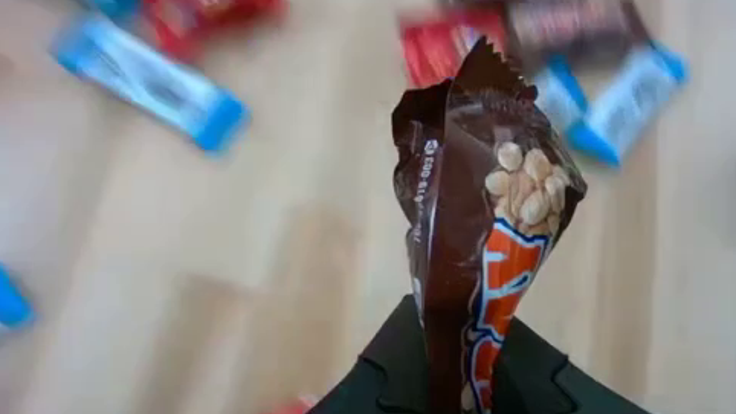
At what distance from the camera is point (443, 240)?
2.92 inches

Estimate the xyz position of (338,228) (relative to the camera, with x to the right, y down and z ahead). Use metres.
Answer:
(-0.015, 0.012, 0.269)

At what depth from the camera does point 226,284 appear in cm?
25.6

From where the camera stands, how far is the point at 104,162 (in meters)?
0.27

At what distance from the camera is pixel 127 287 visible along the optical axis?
0.826ft

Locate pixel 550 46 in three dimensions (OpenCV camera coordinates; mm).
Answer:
(109, -95, 292)

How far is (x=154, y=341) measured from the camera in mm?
245

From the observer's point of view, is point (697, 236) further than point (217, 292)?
Yes

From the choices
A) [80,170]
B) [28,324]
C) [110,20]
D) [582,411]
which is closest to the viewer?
[582,411]

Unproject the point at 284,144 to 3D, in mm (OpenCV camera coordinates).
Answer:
(-45, -34, 280)

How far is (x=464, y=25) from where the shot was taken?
0.930 ft

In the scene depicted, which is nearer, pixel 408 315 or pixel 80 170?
pixel 408 315

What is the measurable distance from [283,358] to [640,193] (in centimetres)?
22.8

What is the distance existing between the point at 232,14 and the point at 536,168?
0.26 m

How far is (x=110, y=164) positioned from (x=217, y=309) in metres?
0.10

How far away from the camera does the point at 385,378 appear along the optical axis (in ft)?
0.22

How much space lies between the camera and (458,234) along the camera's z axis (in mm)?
74

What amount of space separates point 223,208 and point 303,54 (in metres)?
0.10

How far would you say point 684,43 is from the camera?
32.5cm

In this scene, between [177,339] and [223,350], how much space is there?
23 millimetres

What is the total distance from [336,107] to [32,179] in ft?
0.53

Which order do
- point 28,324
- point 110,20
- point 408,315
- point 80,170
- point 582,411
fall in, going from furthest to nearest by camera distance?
point 110,20, point 80,170, point 28,324, point 408,315, point 582,411

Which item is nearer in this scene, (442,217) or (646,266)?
(442,217)
